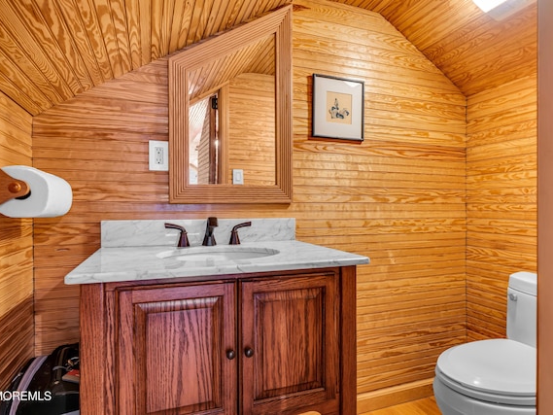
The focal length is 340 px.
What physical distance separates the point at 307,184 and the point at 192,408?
1200 millimetres

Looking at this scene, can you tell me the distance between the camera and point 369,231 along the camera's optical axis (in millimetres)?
2022

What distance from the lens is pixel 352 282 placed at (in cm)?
124

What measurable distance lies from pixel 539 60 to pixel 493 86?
2.08m

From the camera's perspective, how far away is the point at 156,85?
160 cm

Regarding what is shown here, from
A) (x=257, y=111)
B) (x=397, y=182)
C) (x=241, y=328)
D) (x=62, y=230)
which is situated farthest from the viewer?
(x=397, y=182)

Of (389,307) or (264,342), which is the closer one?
(264,342)

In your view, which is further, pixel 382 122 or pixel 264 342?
pixel 382 122

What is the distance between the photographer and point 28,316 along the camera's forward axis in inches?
54.4

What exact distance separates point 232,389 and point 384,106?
1.73 meters

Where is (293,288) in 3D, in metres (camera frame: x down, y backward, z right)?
(0.27, -1.16, 0.06)

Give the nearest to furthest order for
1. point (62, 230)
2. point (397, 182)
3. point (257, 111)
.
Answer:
1. point (62, 230)
2. point (257, 111)
3. point (397, 182)

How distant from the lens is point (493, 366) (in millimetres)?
1388

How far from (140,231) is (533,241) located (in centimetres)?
203

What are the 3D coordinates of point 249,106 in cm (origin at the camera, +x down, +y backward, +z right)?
(-52, -173, -14)

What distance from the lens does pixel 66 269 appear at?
1479 mm

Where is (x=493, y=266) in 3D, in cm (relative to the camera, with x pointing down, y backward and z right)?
(36, -210, 131)

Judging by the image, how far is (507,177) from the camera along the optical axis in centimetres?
201

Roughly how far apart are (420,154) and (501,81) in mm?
594

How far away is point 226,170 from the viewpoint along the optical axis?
1695 mm

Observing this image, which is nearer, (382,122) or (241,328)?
(241,328)

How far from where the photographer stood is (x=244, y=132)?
1.72 metres

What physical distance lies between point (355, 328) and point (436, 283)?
1.20 metres
